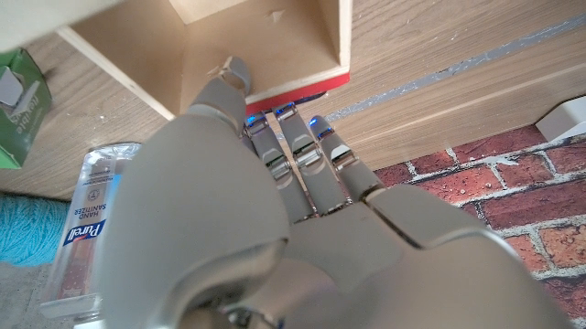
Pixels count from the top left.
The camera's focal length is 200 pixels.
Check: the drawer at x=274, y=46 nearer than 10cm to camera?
No.
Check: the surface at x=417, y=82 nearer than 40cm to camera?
Yes.
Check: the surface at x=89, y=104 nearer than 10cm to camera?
No.
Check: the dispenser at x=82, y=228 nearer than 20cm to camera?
No.
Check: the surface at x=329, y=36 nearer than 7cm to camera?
No.
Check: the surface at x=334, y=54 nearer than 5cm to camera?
No.
